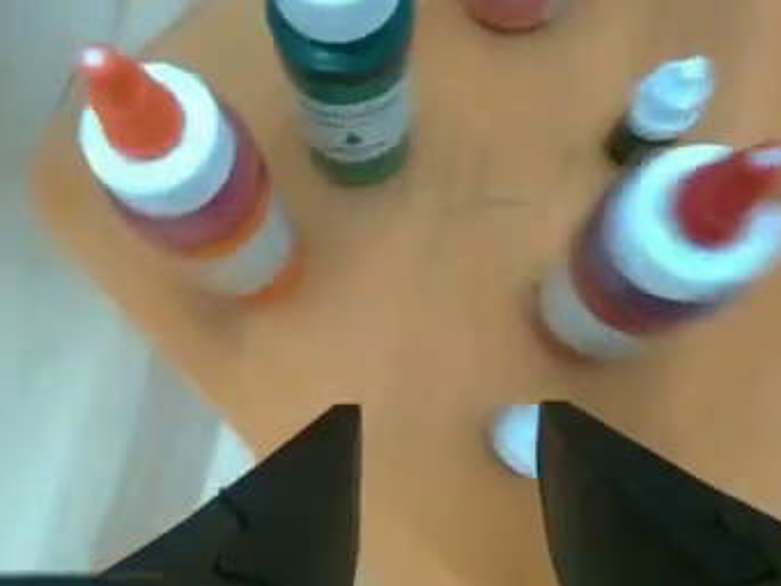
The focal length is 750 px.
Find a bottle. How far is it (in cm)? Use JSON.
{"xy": [341, 1], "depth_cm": 14.6}
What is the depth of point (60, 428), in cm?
22.9
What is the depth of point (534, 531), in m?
0.218
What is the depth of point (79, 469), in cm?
22.6
